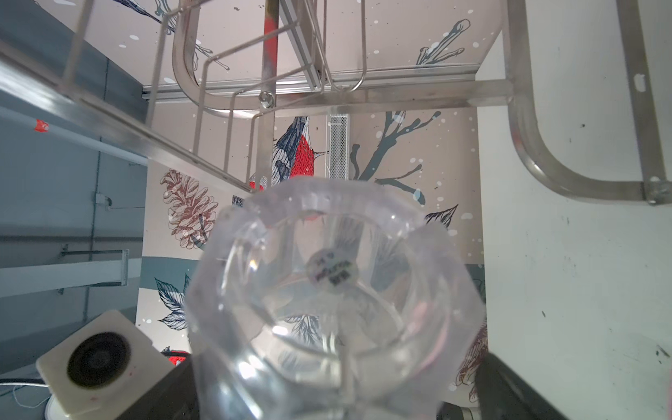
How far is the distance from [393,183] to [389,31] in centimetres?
33.1

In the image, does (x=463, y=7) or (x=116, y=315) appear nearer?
(x=116, y=315)

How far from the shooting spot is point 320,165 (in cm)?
76.8

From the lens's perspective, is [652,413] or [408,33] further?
[408,33]

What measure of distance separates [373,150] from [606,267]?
0.542 metres

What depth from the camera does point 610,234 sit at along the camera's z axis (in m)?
0.279

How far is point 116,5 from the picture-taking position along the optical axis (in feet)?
1.876

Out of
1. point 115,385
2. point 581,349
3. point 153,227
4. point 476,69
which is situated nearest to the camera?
point 115,385

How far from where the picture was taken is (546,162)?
166 mm

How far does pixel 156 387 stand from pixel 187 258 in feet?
2.701

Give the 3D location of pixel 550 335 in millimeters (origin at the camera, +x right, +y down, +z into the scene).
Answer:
(301, 165, 377)

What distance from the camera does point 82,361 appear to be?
0.131 metres

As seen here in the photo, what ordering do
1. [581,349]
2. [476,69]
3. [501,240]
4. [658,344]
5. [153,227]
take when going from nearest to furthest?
1. [658,344]
2. [581,349]
3. [501,240]
4. [476,69]
5. [153,227]

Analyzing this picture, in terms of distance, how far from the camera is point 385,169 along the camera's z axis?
74.0 centimetres

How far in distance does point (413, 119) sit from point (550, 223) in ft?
1.470

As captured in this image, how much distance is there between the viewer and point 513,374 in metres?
0.079

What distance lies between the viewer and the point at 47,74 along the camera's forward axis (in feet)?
0.230

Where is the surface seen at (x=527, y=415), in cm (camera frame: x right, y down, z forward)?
(4.8, 4.8, 6.7)

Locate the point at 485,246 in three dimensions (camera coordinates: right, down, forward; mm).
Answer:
(334, 76, 606)

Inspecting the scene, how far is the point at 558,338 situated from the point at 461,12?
1.865 feet

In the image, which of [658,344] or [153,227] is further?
[153,227]

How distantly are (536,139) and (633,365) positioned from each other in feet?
0.831
